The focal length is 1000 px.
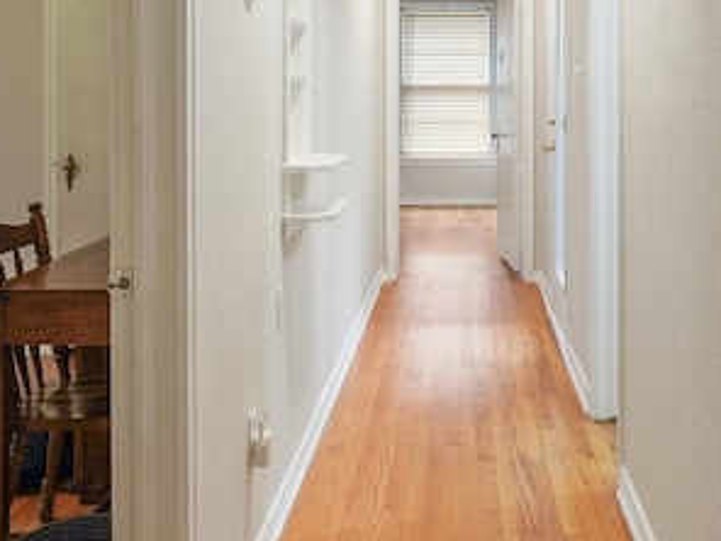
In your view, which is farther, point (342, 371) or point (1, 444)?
point (342, 371)

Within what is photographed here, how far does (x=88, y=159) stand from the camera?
181 inches

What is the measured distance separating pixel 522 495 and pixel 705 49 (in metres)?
1.61

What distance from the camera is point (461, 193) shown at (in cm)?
1062

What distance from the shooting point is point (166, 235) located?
5.90 feet

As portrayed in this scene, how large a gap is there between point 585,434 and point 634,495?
79cm

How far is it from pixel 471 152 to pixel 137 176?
8.95m

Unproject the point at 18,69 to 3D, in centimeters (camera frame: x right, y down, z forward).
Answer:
(-151, -90, 461)

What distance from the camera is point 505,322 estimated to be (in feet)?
17.3

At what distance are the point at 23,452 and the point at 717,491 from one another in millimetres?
1998

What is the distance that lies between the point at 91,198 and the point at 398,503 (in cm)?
235

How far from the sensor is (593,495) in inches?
116

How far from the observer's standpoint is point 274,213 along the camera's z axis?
8.92 feet

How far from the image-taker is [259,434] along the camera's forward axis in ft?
8.06

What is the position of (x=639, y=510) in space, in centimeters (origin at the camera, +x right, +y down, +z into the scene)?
(73, 63, 261)

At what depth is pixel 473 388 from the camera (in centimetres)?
408

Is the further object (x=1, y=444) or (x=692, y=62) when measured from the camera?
(x=1, y=444)

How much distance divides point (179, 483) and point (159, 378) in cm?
19

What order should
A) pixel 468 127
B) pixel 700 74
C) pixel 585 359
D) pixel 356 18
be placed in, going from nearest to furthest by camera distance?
1. pixel 700 74
2. pixel 585 359
3. pixel 356 18
4. pixel 468 127

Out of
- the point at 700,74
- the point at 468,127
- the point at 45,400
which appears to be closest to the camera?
the point at 700,74

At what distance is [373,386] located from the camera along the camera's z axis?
164 inches

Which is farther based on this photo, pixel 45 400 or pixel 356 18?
pixel 356 18

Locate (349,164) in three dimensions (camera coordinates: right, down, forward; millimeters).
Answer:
(-45, -479, 4524)
